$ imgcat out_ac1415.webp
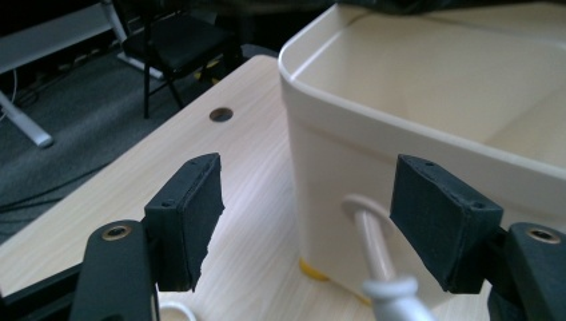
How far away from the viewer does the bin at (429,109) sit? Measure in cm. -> 27.4 cm
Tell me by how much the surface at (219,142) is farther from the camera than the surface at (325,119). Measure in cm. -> 40.7 cm
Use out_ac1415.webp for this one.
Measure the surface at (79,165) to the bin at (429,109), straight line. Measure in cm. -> 157.6 cm
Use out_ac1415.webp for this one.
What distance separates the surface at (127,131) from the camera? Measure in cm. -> 153.2 cm
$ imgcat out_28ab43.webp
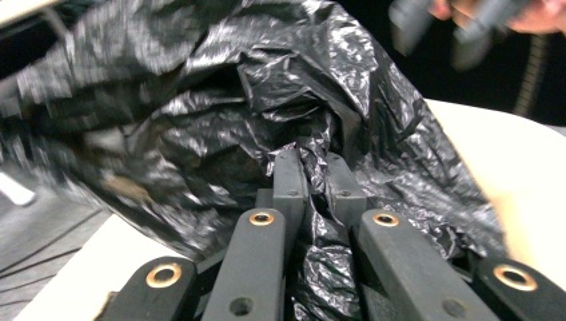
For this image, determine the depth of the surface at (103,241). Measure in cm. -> 50.3 cm
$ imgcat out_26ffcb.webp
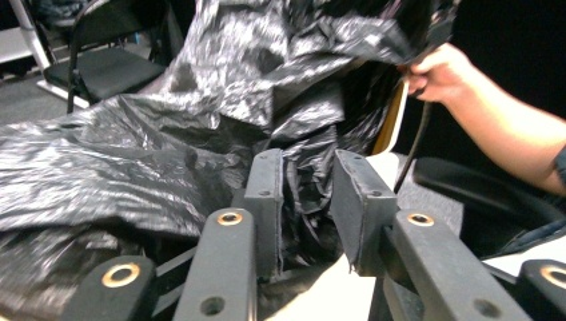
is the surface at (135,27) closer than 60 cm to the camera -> no
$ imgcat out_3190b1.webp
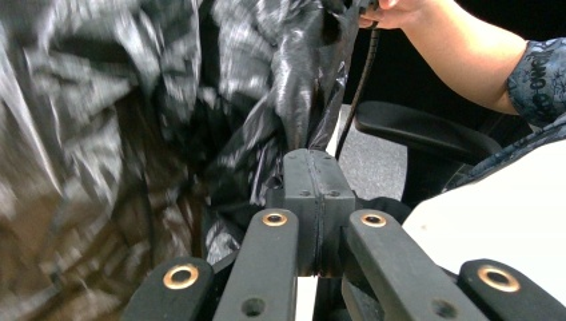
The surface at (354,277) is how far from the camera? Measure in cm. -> 7.9 cm
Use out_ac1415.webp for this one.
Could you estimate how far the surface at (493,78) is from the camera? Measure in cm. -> 23.3 cm
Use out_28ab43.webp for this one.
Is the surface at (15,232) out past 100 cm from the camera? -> yes
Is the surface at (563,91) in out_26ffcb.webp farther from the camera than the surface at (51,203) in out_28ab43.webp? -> no
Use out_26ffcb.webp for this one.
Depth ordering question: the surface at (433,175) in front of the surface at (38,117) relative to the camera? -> yes
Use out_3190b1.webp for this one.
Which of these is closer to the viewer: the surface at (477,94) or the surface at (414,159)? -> the surface at (477,94)
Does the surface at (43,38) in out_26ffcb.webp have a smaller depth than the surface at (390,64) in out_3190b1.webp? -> no
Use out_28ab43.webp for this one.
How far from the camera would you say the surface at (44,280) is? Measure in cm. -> 115.0 cm
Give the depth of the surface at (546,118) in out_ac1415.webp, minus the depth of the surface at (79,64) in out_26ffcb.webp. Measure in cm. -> -108.3 cm
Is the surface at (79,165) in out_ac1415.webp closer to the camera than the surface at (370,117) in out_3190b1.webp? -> no
